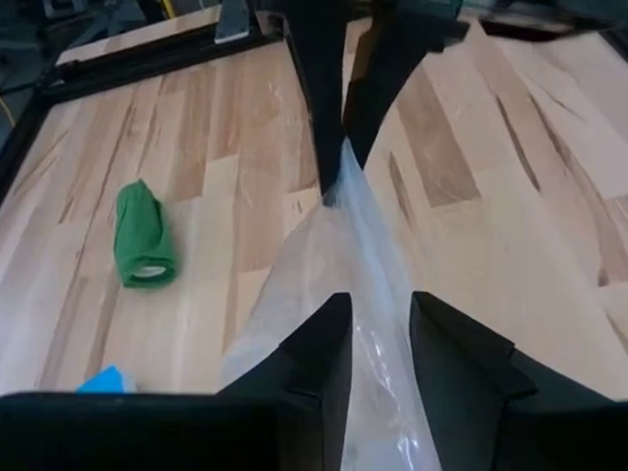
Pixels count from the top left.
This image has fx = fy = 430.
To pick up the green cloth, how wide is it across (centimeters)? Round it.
roughly 5 centimeters
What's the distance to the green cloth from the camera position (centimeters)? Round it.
roughly 37 centimeters
